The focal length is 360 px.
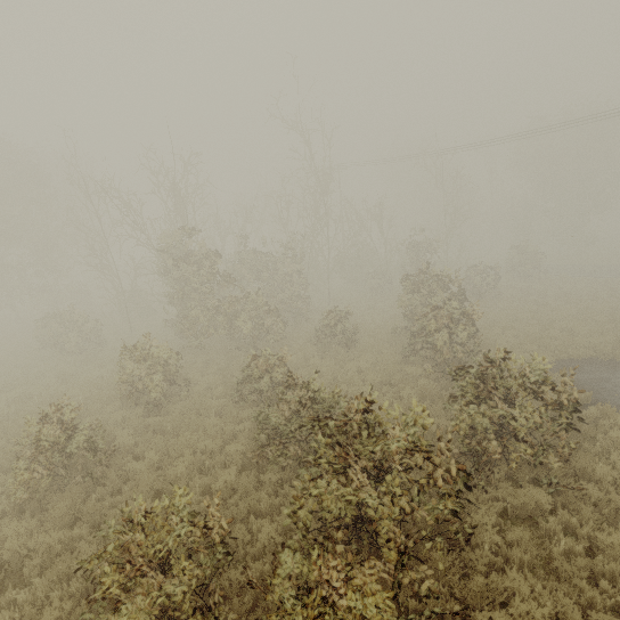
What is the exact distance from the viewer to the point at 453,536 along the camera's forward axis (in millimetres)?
6173

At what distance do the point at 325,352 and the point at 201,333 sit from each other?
6.14 meters

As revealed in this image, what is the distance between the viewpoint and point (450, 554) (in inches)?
246

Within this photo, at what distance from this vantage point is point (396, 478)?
5.33m

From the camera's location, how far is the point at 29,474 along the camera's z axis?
8.06 meters

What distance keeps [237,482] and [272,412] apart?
1.79 metres

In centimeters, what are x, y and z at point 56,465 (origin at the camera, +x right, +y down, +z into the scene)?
(-655, 402, 904)

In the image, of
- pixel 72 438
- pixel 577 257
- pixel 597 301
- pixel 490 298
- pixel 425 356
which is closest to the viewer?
pixel 72 438

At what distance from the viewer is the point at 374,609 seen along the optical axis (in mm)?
3963

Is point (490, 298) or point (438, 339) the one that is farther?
point (490, 298)

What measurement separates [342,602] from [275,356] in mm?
8141

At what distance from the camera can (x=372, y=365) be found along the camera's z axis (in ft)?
49.9

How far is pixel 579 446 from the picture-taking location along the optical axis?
940 cm

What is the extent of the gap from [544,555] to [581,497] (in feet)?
7.03

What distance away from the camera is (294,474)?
9.07 m

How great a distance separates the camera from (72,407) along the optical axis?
8971 millimetres

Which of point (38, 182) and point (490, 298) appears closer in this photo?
point (490, 298)

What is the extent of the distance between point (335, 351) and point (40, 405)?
11.7 m

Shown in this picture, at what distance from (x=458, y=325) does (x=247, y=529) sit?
34.5 feet

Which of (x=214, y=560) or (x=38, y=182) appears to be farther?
(x=38, y=182)

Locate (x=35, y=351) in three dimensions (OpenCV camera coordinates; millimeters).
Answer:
(-15723, 2396, 20004)

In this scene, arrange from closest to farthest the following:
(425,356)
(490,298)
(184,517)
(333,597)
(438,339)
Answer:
1. (333,597)
2. (184,517)
3. (438,339)
4. (425,356)
5. (490,298)
